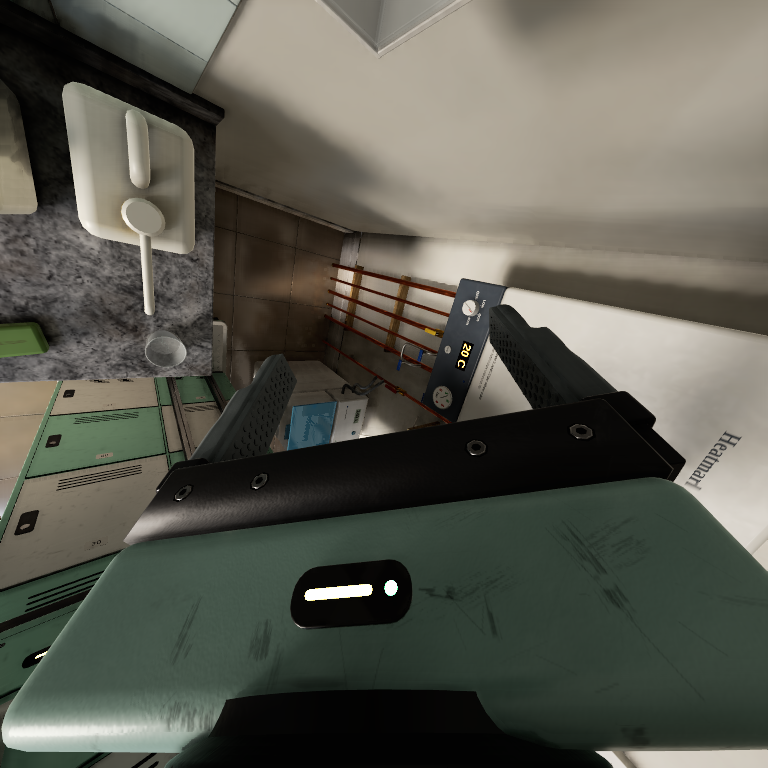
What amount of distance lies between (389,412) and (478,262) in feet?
2.737

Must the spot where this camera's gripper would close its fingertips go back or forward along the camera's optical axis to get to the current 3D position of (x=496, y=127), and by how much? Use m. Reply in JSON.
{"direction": "forward", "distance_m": 0.214}

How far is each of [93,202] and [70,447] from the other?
739 millimetres

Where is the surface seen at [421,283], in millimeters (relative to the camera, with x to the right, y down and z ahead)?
(174, -467, 1286)

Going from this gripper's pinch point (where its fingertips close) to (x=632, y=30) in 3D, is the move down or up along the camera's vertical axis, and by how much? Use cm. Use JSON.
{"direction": "up", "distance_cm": 24.9}

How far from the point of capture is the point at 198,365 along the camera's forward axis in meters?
0.715

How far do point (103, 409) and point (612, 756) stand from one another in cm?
190.9

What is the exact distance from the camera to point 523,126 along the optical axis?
35.0cm

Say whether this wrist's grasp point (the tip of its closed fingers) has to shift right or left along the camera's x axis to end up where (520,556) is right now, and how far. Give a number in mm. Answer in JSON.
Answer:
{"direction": "right", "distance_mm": 20}

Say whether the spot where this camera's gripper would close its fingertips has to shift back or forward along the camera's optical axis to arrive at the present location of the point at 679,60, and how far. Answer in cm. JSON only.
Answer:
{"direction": "forward", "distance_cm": 7.3}

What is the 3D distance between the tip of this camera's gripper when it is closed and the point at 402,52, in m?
0.347

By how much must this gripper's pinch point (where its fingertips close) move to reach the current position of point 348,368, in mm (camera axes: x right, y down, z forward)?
(-229, -80, 1628)

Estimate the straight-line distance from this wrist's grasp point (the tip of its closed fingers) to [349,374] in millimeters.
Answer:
1639

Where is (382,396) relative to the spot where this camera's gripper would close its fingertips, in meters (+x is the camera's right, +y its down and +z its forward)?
(-0.009, 0.090, 1.393)

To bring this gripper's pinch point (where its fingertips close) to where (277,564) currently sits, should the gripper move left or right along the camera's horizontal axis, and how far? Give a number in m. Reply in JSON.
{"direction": "left", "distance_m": 0.019}

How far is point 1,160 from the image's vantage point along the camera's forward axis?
33.2 cm

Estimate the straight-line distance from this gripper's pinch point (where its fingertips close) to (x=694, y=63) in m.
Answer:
0.353

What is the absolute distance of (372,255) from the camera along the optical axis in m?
1.534

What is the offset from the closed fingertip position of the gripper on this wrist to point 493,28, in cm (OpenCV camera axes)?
(9.3, -28.3, 8.5)

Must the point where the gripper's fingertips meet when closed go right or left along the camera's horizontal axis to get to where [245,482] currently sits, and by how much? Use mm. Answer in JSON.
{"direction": "left", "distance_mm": 34}
